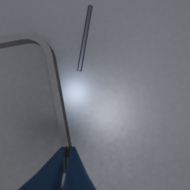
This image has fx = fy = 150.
### Does the gap between the lens and the tray at x=6, y=111 exceed 40 cm?
no

### Estimate how far from the lens pixel x=34, y=162 is. (Unit: centimetres) Answer in a sentence.
The range from the camera to pixel x=34, y=162 is 15.3 cm.

### What's the camera's distance to pixel x=33, y=112? (Unit: centimetres) Answer in a sentence.
The depth at pixel x=33, y=112 is 15.0 cm.

